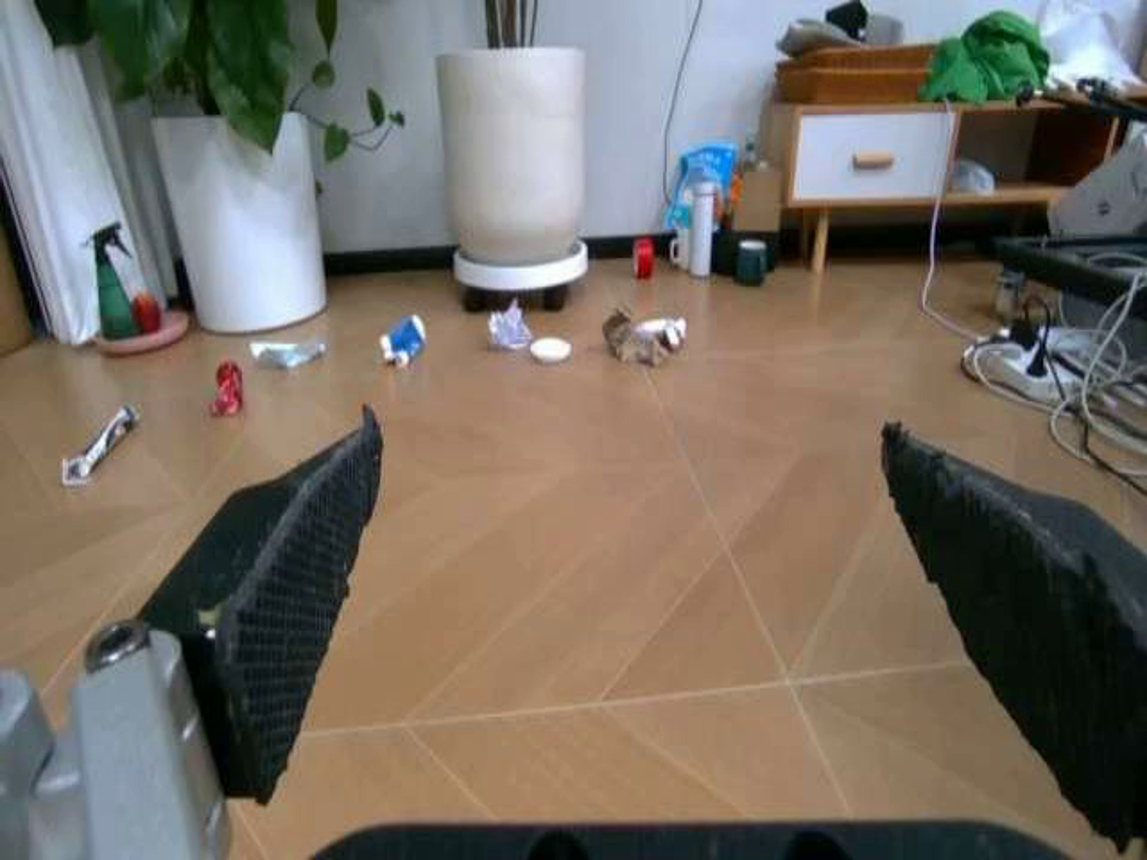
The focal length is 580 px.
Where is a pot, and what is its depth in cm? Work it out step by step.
Position in the image: (513, 153)
Endpoints: (447, 156), (583, 156)
Apparent size = 583 − 447 = 136 px
Physical size ≈ 36.8 cm
Distance from the camera = focal length × physical size / apparent size = 580 × 36.8 / 136 = 156.9 cm
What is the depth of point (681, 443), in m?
1.016
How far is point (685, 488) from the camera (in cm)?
90.6
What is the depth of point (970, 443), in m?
0.992
